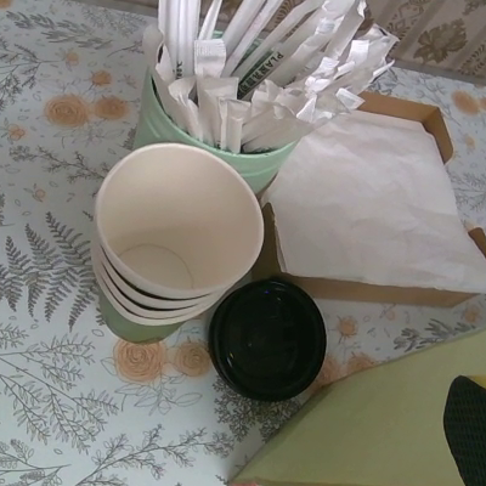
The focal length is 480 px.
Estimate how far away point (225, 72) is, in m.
0.313
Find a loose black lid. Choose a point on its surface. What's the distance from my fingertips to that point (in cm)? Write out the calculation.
Where the fingertips would meet: pixel (216, 399), depth ≈ 9.4 cm
Loose black lid: pixel (267, 339), depth ≈ 36.9 cm
Forward = object depth − fingertip depth = 36.9 − 9.4 = 27.5 cm
Right of the fingertips ≈ 4.6 cm
Down from the fingertips ≈ 5.4 cm
Straight-line distance = √(forward² + right² + down²) = √(27.5² + 4.6² + 5.4²) = 28.4 cm
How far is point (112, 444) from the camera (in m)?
0.327
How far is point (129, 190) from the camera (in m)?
0.270
